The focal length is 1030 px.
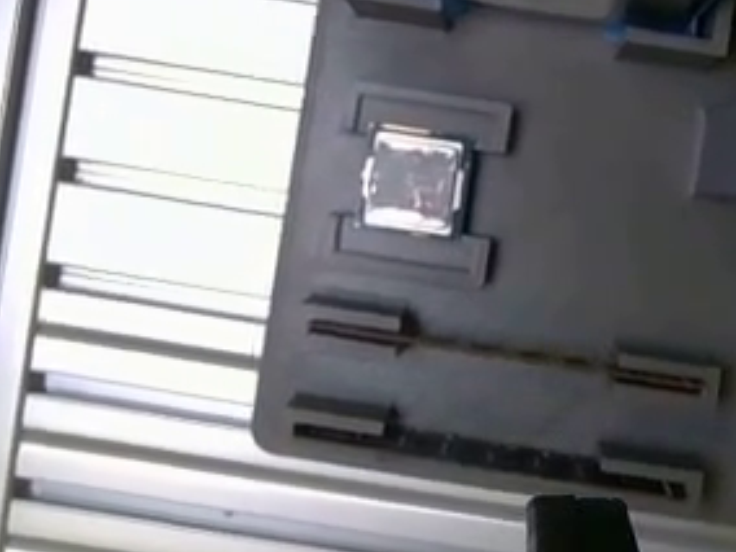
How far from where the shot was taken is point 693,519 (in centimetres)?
36.3

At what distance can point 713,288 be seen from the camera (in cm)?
35.4

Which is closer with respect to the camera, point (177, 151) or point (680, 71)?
point (680, 71)

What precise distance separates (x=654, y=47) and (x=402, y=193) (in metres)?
0.098

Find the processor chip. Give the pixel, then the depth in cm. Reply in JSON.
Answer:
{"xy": [413, 190], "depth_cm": 35.4}

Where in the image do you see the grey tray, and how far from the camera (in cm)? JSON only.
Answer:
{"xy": [555, 231], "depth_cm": 36.0}

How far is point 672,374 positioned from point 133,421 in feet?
0.643

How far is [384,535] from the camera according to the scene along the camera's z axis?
384mm

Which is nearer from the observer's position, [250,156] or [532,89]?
[532,89]

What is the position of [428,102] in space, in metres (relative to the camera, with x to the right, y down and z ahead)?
(0.021, -0.060, 0.353)

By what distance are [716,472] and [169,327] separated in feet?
0.673

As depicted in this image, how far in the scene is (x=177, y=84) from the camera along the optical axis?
381 millimetres

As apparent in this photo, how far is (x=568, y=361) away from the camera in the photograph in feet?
1.180

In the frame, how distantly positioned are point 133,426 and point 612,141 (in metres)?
0.203

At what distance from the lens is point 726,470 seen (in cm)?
35.9

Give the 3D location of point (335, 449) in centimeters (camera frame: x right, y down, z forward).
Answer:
(-1.0, 6.0, 36.4)

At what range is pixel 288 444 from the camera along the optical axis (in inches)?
14.07

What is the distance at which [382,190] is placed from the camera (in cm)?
35.5

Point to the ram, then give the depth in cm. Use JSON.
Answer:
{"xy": [498, 449], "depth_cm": 36.6}

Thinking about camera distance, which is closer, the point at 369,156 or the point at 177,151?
the point at 369,156
